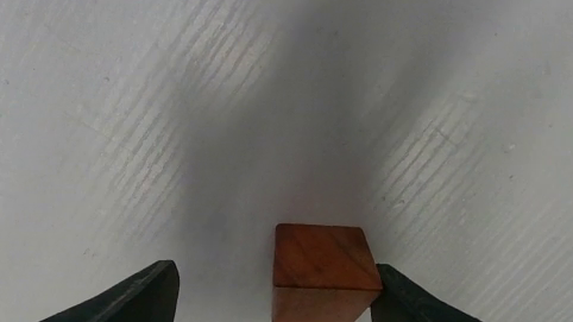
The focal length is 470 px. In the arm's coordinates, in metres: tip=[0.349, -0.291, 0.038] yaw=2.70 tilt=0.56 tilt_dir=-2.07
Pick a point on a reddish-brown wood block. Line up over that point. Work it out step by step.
Reddish-brown wood block: at (321, 272)
Going straight down, the gripper lands at: (273, 273)
Gap right in the picture: about 0.014 m
Gap up in the picture: about 0.006 m
Picture right, in the arm's axes = (cos(yaw), sin(yaw)) = (cos(2.70), sin(2.70)) = (-0.904, 0.427)
Picture up, in the arm's axes = (-sin(yaw), cos(yaw)) = (-0.427, -0.904)
Move = gap right * picture right + gap up * picture up = 0.014 * (-0.904, 0.427) + 0.006 * (-0.427, -0.904) = (-0.015, 0.001) m
Goal = tip + move = (0.349, -0.291) + (-0.015, 0.001) = (0.334, -0.290) m
Distance to move = sqrt((-0.015)^2 + 0.001^2) = 0.015 m
Lined up before the move (within 0.02 m)? 0.015 < 0.02, so yes
